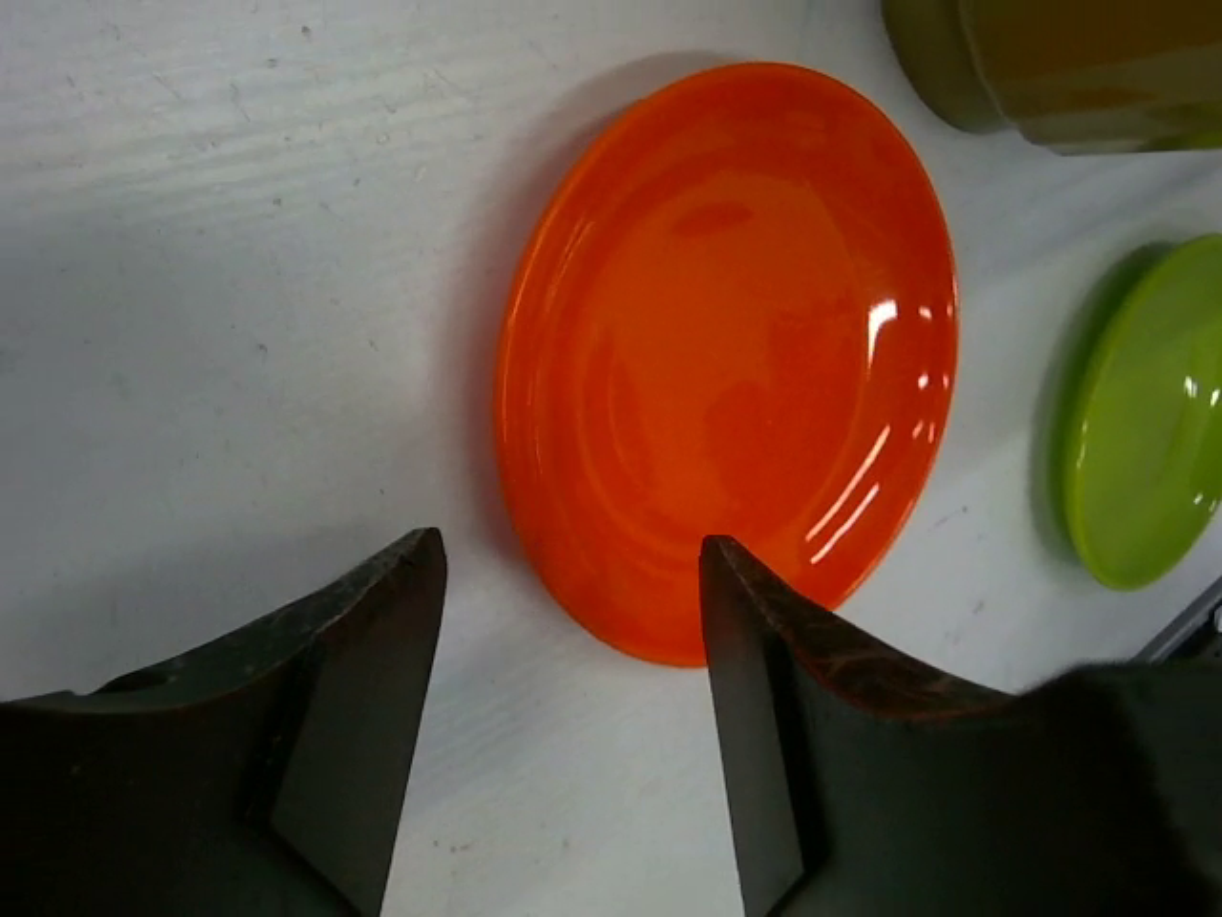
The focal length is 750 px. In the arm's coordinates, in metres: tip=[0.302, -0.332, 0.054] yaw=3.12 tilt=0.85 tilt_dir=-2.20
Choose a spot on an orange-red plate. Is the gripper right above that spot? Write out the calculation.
Orange-red plate: pixel (728, 339)
Where the gripper would land: (520, 523)
Error right in the image ≈ 0.063 m
Error up in the image ≈ 0.038 m
Image right, in the arm's axes = (cos(yaw), sin(yaw)) = (cos(3.12), sin(3.12)) = (-1.000, 0.022)
Image up, in the arm's axes = (-sin(yaw), cos(yaw)) = (-0.022, -1.000)
Move = error right * image right + error up * image up = 0.063 * (-1.000, 0.022) + 0.038 * (-0.022, -1.000) = (-0.064, -0.037) m
Goal = tip + move = (0.302, -0.332) + (-0.064, -0.037) = (0.238, -0.369) m
Distance to move = sqrt((-0.064)^2 + (-0.037)^2) = 0.074 m
Lined up (within 0.02 m)? 0.074 >= 0.02, so no
